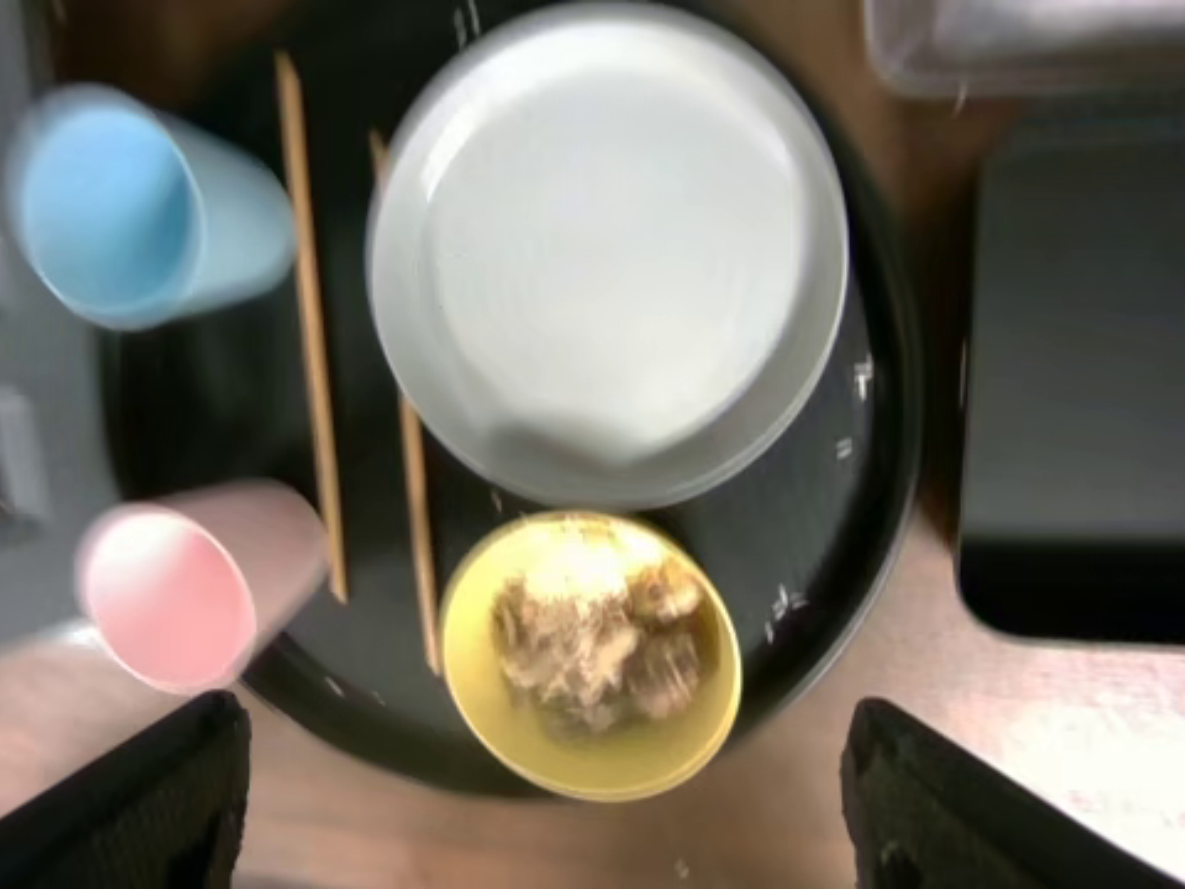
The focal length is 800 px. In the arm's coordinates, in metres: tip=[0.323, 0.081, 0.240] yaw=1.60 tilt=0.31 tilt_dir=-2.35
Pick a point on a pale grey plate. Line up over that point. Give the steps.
Pale grey plate: pixel (603, 248)
Going straight down, the gripper lands at: (674, 407)
Offset right in the image ≈ -0.031 m
Offset up in the image ≈ 0.065 m
Image right, in the arm's axes = (cos(yaw), sin(yaw)) = (cos(1.60), sin(1.60)) = (-0.029, 1.000)
Image up, in the arm's axes = (-sin(yaw), cos(yaw)) = (-1.000, -0.029)
Move = offset right × image right + offset up × image up = -0.031 × (-0.029, 1.000) + 0.065 × (-1.000, -0.029) = (-0.064, -0.033) m
New position = tip + move = (0.323, 0.081) + (-0.064, -0.033) = (0.259, 0.048) m
Length of the move = √((-0.064)² + (-0.033)²) = 0.072 m
Lined up already (within 0.02 m)? 0.072 ≥ 0.02, so no
